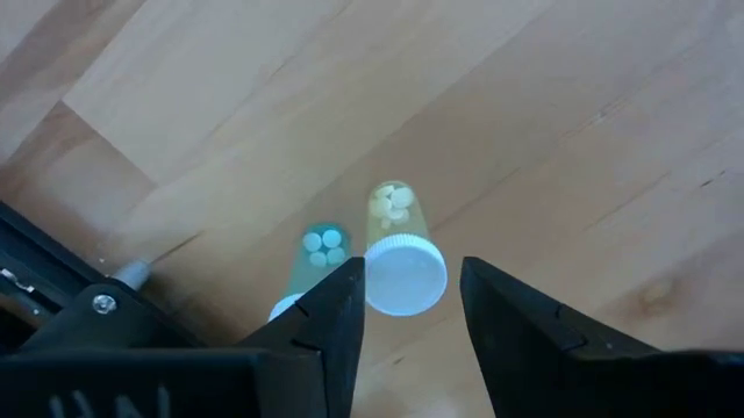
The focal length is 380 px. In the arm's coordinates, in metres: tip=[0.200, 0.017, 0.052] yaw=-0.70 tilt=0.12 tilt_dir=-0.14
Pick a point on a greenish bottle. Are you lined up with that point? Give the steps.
Greenish bottle: at (400, 251)
Going straight down, the gripper lands at: (410, 278)
Gap right in the image: about -0.004 m
Gap up in the image: about 0.009 m
Image right, in the arm's axes = (cos(yaw), sin(yaw)) = (cos(-0.70), sin(-0.70)) = (0.765, -0.644)
Image up, in the arm's axes = (-sin(yaw), cos(yaw)) = (0.644, 0.765)
Move = gap right * image right + gap up * image up = -0.004 * (0.765, -0.644) + 0.009 * (0.644, 0.765) = (0.003, 0.009) m
Goal = tip + move = (0.200, 0.017) + (0.003, 0.009) = (0.203, 0.026) m
Distance to move = sqrt(0.003^2 + 0.009^2) = 0.009 m
Lined up (within 0.02 m)? 0.009 < 0.02, so yes
